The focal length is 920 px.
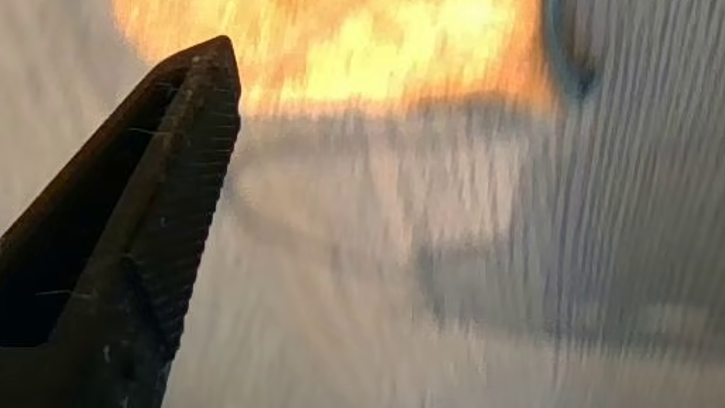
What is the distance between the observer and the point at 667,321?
409mm

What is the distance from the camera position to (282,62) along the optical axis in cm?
26.5

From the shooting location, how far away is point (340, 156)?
33.2cm

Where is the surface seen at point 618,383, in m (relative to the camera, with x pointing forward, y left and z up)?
(0.473, -0.133, -0.092)

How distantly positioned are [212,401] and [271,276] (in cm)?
17.0

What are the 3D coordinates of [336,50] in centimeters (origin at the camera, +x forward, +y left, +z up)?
(26.6, 0.7, 4.4)

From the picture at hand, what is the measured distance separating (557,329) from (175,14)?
25.7 centimetres

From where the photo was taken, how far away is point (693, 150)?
0.993ft

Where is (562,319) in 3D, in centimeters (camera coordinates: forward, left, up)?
(42.2, -9.2, -5.3)

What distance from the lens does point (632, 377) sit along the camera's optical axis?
464mm

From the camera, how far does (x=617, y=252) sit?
1.196 feet

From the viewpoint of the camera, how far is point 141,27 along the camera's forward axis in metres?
0.248

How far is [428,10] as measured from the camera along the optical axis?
0.251 metres

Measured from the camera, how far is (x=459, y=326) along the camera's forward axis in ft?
1.442
